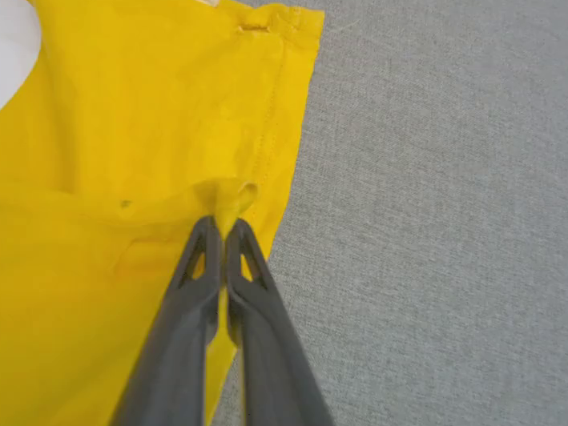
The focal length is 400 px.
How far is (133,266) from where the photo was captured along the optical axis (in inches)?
5.51

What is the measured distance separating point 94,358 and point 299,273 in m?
0.086

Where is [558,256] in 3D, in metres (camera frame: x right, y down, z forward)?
(0.135, 0.021, 0.225)

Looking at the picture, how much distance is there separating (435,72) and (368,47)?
0.132ft

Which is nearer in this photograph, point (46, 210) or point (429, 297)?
point (46, 210)

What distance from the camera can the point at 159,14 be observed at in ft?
0.589

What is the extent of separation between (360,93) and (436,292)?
10.2cm

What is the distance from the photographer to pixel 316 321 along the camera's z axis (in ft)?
0.552

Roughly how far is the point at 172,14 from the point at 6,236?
12.8 centimetres

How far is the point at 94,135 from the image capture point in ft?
0.492

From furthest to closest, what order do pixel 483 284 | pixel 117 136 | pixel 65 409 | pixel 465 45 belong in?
pixel 465 45
pixel 483 284
pixel 117 136
pixel 65 409

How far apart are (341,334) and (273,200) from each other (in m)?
0.061

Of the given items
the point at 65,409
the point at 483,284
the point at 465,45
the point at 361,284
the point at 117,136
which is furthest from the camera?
the point at 465,45

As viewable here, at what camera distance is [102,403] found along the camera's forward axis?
0.130 m

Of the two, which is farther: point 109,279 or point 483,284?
point 483,284

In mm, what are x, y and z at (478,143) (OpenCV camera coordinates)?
(100, -37, 227)

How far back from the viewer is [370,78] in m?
0.216

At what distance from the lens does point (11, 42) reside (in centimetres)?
15.1

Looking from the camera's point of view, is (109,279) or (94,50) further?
(94,50)

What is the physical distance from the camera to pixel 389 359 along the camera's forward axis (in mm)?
176

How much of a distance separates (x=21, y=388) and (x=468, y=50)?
0.282 metres

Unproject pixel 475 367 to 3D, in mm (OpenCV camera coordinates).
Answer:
(81, 66, 190)

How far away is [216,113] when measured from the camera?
0.173 metres
